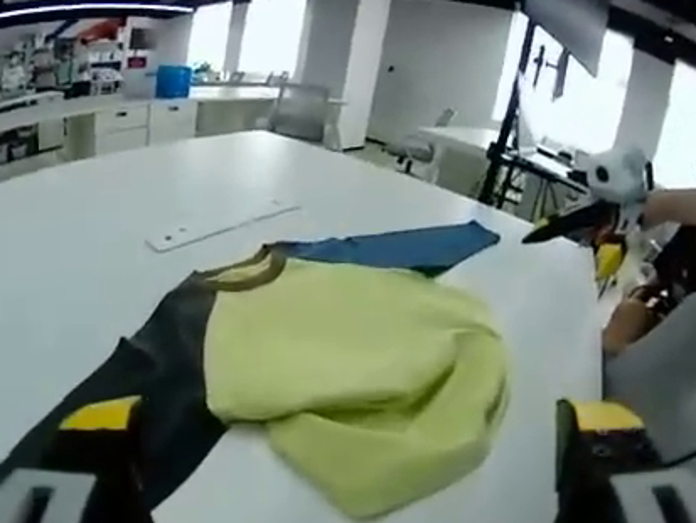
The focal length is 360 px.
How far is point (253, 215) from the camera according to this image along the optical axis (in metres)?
0.59

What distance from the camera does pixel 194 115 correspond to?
227.0 centimetres

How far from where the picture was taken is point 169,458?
8.16 inches

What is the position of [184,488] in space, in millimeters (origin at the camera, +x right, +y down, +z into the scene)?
(-115, 160, 193)

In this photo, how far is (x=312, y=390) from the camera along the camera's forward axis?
265 mm

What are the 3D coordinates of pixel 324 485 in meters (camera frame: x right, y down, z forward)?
(-0.017, 0.159, 0.216)

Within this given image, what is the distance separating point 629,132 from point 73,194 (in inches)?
212.05

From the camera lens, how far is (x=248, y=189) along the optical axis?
69.5 cm

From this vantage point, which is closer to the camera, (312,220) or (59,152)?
(312,220)

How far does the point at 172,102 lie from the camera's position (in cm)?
208.1

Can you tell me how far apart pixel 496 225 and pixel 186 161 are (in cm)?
77.7

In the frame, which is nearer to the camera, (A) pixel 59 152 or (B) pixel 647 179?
(B) pixel 647 179

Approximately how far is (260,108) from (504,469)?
3.22 metres

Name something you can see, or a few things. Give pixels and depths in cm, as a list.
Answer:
- yellow-green garment (359, 373): 29.9 cm

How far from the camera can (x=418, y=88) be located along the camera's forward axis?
15.898 ft

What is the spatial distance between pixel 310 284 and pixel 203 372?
0.19 metres

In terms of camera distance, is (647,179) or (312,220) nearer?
(647,179)

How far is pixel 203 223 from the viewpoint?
0.53 metres
